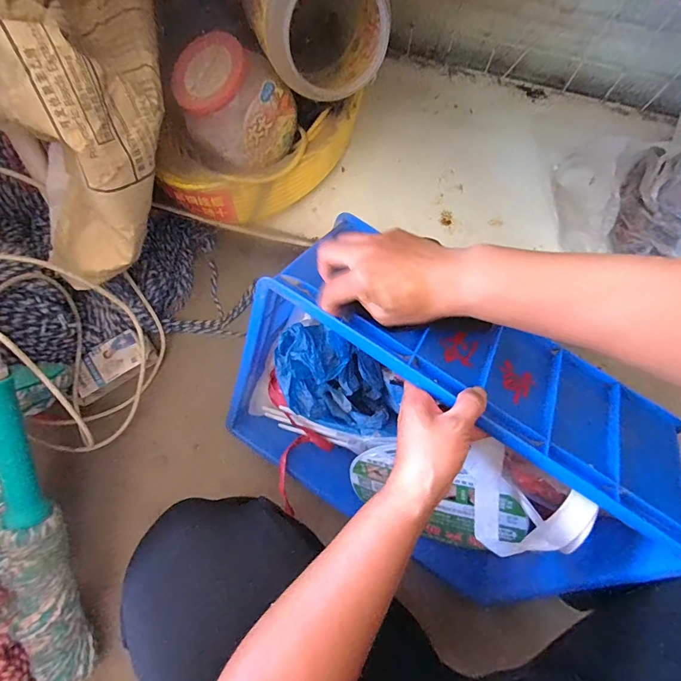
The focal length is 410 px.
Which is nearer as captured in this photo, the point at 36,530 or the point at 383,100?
the point at 36,530

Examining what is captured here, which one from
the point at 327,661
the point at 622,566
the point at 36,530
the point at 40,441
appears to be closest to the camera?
the point at 327,661

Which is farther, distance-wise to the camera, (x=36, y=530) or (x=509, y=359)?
(x=36, y=530)

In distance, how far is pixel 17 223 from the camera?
64.0 centimetres

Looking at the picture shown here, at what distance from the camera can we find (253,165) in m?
0.57

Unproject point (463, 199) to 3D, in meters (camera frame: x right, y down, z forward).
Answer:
(0.197, -0.226, 0.650)

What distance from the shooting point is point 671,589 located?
390 millimetres

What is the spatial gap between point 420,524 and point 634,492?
20.6cm

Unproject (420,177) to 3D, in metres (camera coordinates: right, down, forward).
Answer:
(0.130, -0.265, 0.660)

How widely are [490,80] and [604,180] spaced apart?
0.28 meters

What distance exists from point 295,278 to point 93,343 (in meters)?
0.45

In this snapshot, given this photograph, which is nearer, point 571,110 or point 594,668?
point 594,668

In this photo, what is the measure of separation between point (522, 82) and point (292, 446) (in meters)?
0.72

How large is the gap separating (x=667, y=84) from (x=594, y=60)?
122 millimetres

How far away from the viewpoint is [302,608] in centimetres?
28.6

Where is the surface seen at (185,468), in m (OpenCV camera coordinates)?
(-0.268, 0.222, 0.701)

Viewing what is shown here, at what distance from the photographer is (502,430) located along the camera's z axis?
0.36m

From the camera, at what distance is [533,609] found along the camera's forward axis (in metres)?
0.64

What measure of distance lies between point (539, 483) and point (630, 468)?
0.269 feet

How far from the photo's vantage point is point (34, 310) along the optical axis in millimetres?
560

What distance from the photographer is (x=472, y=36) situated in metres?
0.65

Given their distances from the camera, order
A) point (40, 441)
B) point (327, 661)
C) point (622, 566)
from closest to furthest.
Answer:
point (327, 661), point (622, 566), point (40, 441)

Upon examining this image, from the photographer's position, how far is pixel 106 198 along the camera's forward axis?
0.46 meters
